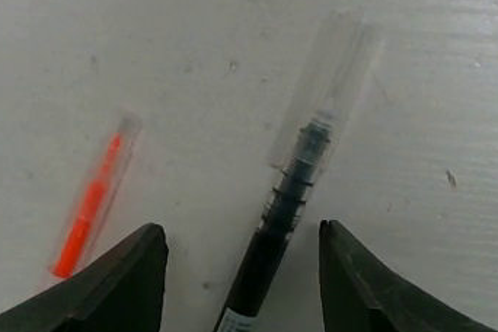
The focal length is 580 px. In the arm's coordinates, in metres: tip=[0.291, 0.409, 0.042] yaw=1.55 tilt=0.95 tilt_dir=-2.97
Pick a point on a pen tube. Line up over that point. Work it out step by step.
Pen tube: pixel (257, 271)
Going straight down, the gripper lands at: (253, 231)
Error right in the image ≈ 0.001 m
Error up in the image ≈ -0.011 m
Image right, in the arm's axes = (cos(yaw), sin(yaw)) = (cos(1.55), sin(1.55)) = (0.021, 1.000)
Image up, in the arm's axes = (-sin(yaw), cos(yaw)) = (-1.000, 0.021)
Move = error right × image right + error up × image up = 0.001 × (0.021, 1.000) + (-0.011) × (-1.000, 0.021) = (0.011, 0.001) m
Target = tip + move = (0.291, 0.409) + (0.011, 0.001) = (0.302, 0.410) m
Length of the move = √(0.011² + 0.001²) = 0.011 m
Already lined up (within 0.02 m)? 0.011 < 0.02, so yes
